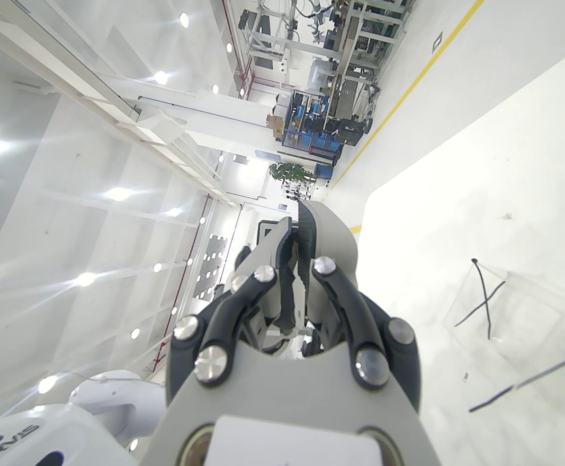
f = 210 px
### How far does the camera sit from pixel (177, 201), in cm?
598.2

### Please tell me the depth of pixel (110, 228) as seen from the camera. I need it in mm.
4364

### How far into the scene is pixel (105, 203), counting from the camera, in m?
4.153

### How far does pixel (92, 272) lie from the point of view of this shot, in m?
4.282

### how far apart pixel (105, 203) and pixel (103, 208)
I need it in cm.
9.6

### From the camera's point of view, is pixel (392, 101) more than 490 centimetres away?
No

